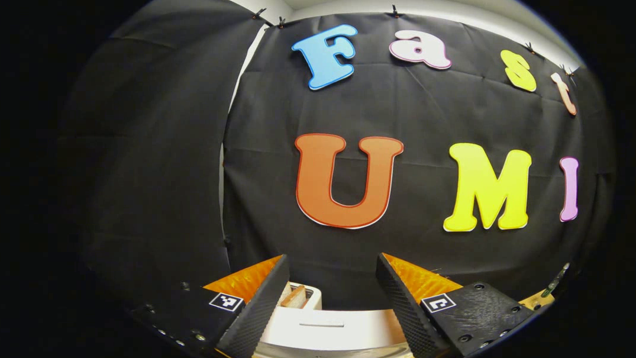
Which has the larger depth value, the surface at (415, 180) or the surface at (277, 108)?
surface at (277, 108)
How far does the camera sit from the surface at (346, 125), in inches? No need to be exact. Just the number.
20
Work out how far the surface at (418, 119) is from the camera's viewpoint. (in inches) No need to be exact. Just the number.
17
what depth is the surface at (207, 73) at
(in inches) No need to be exact. Just the number.
18
Could you estimate how far the surface at (384, 173) is from the camera, in inches? No need to be exact. Just the number.
18
Straight-line distance, the surface at (418, 119) to the surface at (384, 173), in inches? No need to be exact. Just the number.
8
Tell me if the surface at (415, 305) is nearer to the camera than 1 in.
no
What's the spatial distance between the surface at (415, 180) and the surface at (277, 108), in inches? No need to be exact. Just the number.
19
